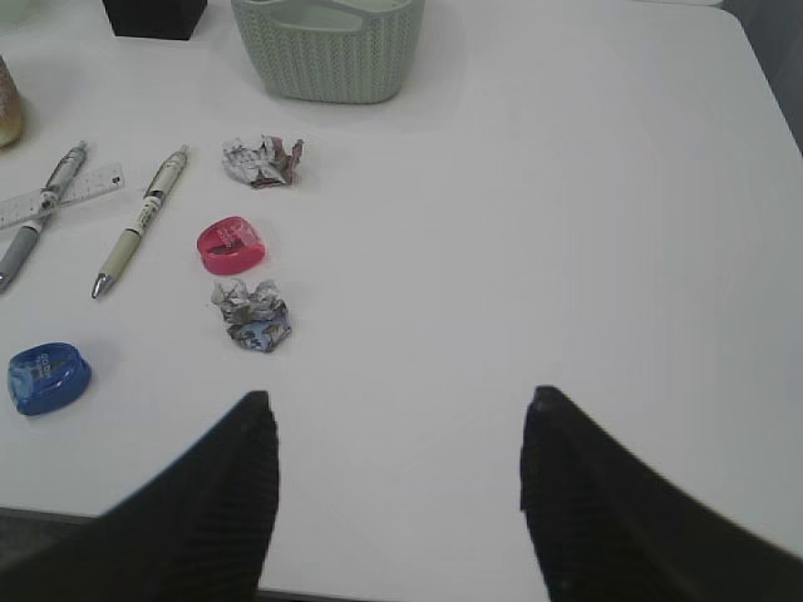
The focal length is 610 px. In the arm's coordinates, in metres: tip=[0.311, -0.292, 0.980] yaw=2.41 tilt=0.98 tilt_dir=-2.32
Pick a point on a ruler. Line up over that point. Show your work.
Ruler: at (31, 206)
Going straight down, the gripper lands at: (379, 561)
Error right in the image: about -0.245 m
Error up in the image: about 0.236 m
Image right, in the arm's axes = (cos(yaw), sin(yaw)) = (cos(2.41), sin(2.41)) = (-0.744, 0.668)
Image up, in the arm's axes = (-sin(yaw), cos(yaw)) = (-0.668, -0.744)
Move = error right * image right + error up * image up = -0.245 * (-0.744, 0.668) + 0.236 * (-0.668, -0.744) = (0.025, -0.339) m
New position = tip + move = (0.311, -0.292) + (0.025, -0.339) = (0.336, -0.631) m
Length of the move = sqrt(0.025^2 + (-0.339)^2) = 0.340 m
Lined up already (within 0.02 m)? 0.340 >= 0.02, so no
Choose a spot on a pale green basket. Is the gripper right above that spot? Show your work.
Pale green basket: at (328, 50)
Going straight down, the gripper lands at: (379, 561)
Error right in the image: about -0.041 m
Error up in the image: about 0.360 m
Image right, in the arm's axes = (cos(yaw), sin(yaw)) = (cos(2.41), sin(2.41)) = (-0.744, 0.668)
Image up, in the arm's axes = (-sin(yaw), cos(yaw)) = (-0.668, -0.744)
Move = error right * image right + error up * image up = -0.041 * (-0.744, 0.668) + 0.360 * (-0.668, -0.744) = (-0.210, -0.295) m
New position = tip + move = (0.311, -0.292) + (-0.210, -0.295) = (0.101, -0.587) m
Length of the move = sqrt((-0.210)^2 + (-0.295)^2) = 0.362 m
Lined up (within 0.02 m)? 0.362 >= 0.02, so no
